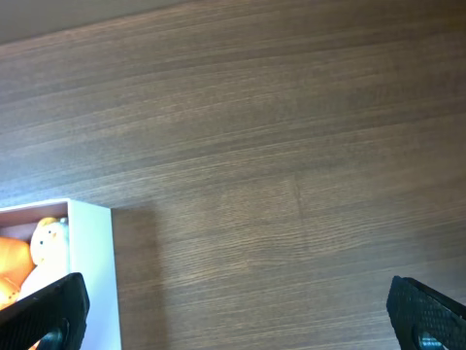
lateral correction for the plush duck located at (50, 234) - 9 in left
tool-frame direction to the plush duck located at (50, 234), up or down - down
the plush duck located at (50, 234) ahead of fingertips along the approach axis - 9 in
